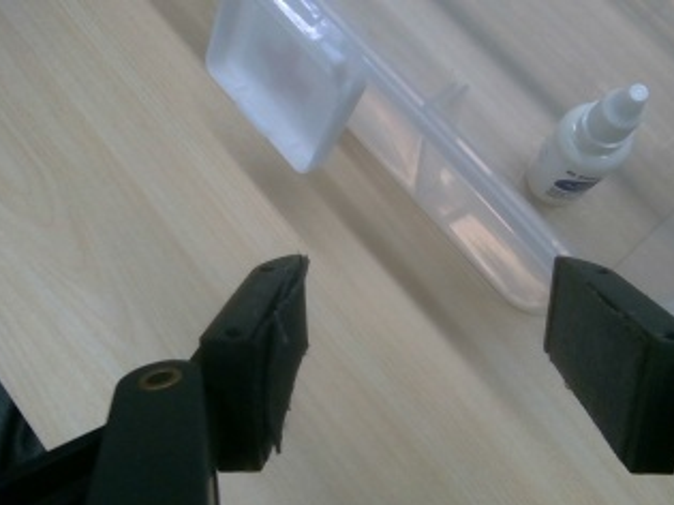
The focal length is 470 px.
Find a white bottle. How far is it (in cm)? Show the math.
Pixel: (585, 150)
Edges: (563, 121), (621, 164)
Size in pixels = √((621 - 563)² + (164 - 121)²) = 72 px
Real size ≈ 2.9 cm
Distance = focal length · real size / size in pixels = 470 · 2.9 / 72 = 18.9 cm
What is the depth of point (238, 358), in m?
0.069
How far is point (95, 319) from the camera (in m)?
0.232
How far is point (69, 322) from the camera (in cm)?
23.2
